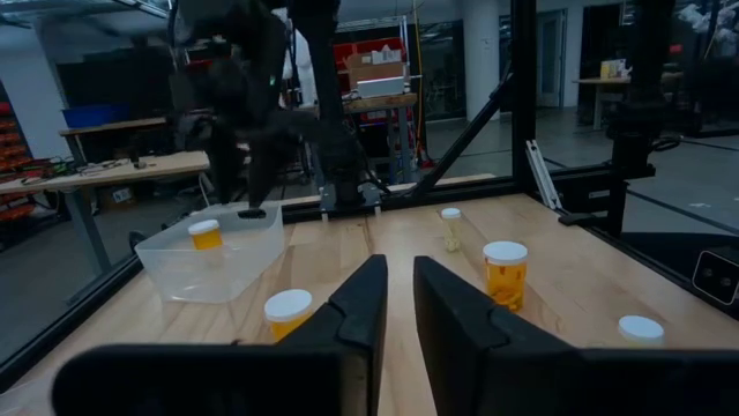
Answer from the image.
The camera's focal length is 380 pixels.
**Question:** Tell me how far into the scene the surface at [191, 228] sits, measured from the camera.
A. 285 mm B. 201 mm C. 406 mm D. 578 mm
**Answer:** D.

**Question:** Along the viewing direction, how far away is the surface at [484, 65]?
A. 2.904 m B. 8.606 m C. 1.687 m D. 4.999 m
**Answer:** D.

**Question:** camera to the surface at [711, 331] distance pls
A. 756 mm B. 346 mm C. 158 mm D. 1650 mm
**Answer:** B.

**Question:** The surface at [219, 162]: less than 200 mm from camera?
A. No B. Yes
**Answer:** A.

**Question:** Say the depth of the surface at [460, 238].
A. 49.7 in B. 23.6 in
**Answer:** B.

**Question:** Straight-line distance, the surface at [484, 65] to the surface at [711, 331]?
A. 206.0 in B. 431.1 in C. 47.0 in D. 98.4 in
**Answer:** A.

